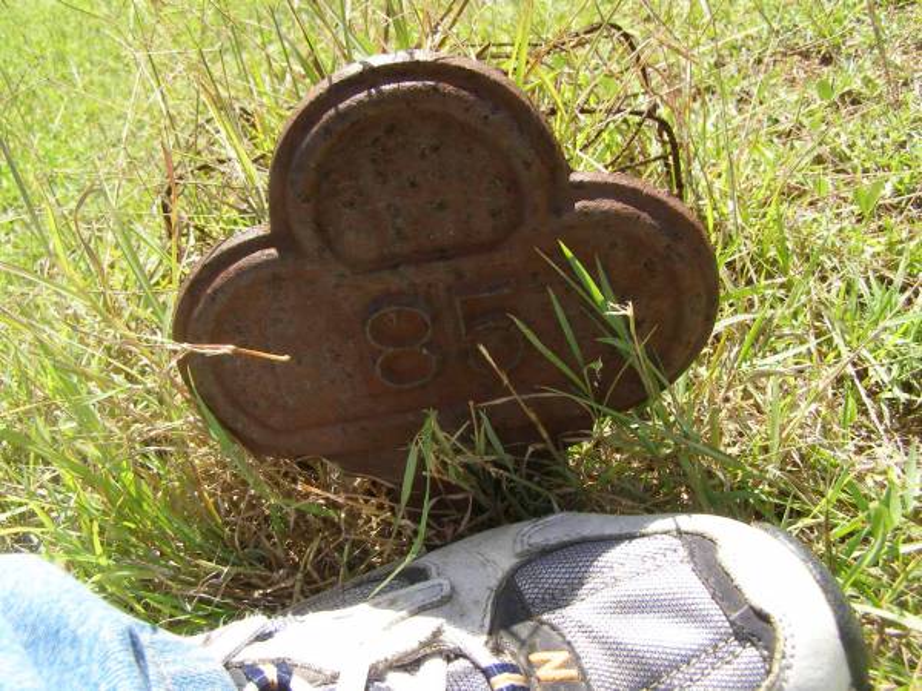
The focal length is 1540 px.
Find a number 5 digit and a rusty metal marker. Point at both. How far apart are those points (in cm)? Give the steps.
Number 5 digit: pixel (489, 327), depth ≈ 65.6 cm
Rusty metal marker: pixel (427, 269), depth ≈ 63.9 cm
Gap in the image plane ≈ 3.5 cm
Depth gap = 65.6 - 63.9 = 1.7 cm
Distance = sqrt(gap in the image plane^2 + depth gap^2) = sqrt(3.5^2 + 1.7^2) = 3.9 cm
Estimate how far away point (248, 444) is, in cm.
68.3
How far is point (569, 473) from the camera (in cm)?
69.2
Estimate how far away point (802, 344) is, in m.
0.73
